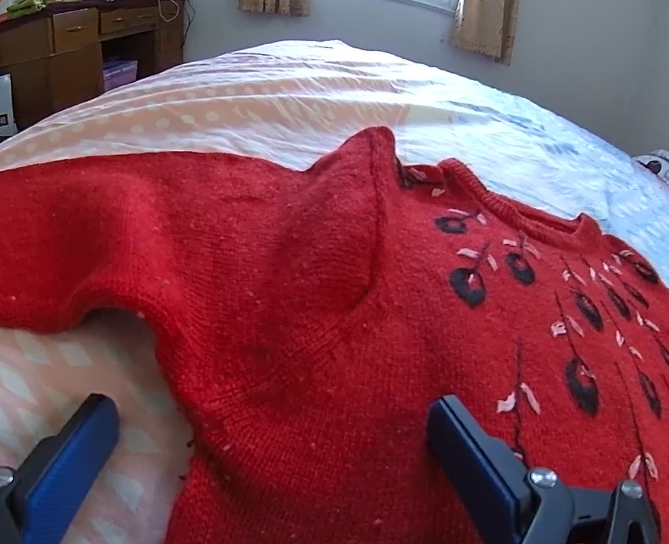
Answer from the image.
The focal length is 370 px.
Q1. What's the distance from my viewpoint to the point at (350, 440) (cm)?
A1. 10.2cm

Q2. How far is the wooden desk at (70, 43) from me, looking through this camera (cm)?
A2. 102.2cm

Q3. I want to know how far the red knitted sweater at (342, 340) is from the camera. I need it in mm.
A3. 129mm

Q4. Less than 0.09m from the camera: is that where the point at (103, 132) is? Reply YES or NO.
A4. NO

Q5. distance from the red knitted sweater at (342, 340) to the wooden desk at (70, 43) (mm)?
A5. 1681mm

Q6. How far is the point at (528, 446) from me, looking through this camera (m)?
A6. 0.107m

